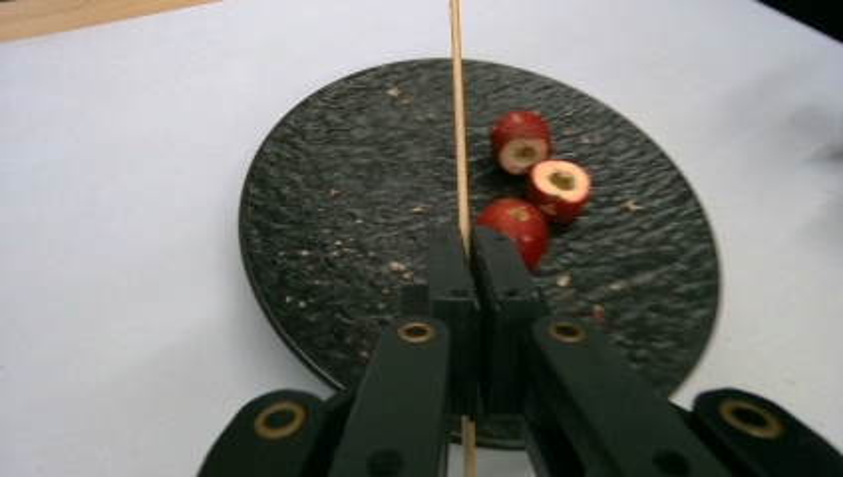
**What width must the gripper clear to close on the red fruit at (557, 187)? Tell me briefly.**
Something like 0.028 m.

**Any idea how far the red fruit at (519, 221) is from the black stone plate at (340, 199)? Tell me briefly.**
Roughly 0.080 m in a straight line.

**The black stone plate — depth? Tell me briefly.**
The black stone plate sits about 0.194 m away.

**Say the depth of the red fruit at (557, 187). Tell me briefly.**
Estimated at 0.197 m.

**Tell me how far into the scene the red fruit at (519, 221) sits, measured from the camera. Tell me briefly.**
Around 0.166 m.

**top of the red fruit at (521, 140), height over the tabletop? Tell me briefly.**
It reaches 0.038 m.

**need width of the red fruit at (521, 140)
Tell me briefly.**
Just about 0.026 m.

